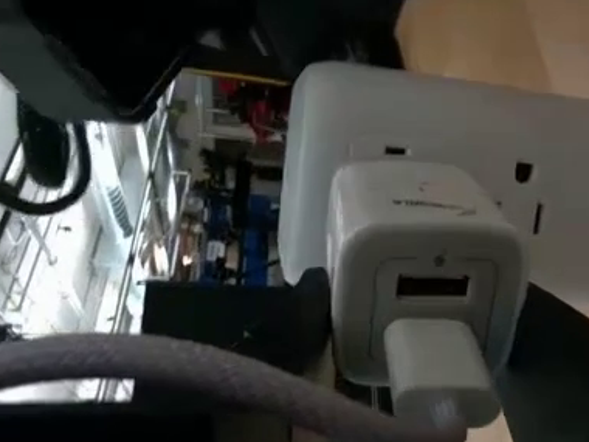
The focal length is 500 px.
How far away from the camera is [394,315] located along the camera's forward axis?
7.8 cm

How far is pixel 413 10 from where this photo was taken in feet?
1.34

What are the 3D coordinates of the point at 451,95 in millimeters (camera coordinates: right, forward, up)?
(39, 121, 32)

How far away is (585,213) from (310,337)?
0.09 m

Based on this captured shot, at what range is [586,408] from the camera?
0.190ft

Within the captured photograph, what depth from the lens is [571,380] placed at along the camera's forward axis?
2.43 inches

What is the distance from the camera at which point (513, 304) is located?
7.6cm

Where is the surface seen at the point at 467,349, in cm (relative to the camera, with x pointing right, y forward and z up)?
(2.6, 7.2, -1.9)

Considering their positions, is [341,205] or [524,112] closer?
[341,205]

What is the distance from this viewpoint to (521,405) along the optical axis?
0.08 metres

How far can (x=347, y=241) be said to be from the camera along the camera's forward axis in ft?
0.25

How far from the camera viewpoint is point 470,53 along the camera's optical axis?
30.0 centimetres

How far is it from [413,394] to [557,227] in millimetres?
81

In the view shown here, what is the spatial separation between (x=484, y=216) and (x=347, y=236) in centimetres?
2.2

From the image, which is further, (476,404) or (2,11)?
(2,11)

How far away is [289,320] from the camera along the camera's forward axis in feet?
0.26

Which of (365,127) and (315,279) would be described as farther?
(365,127)

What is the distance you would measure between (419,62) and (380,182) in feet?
1.09

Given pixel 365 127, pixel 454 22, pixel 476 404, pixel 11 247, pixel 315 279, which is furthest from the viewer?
pixel 11 247

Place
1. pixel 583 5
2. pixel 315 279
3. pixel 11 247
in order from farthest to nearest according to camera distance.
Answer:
pixel 11 247 > pixel 583 5 > pixel 315 279

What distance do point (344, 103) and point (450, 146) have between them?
28 mm

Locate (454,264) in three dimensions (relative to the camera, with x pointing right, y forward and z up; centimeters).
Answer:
(2.5, 7.6, -0.7)

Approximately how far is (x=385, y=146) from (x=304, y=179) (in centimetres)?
2.1
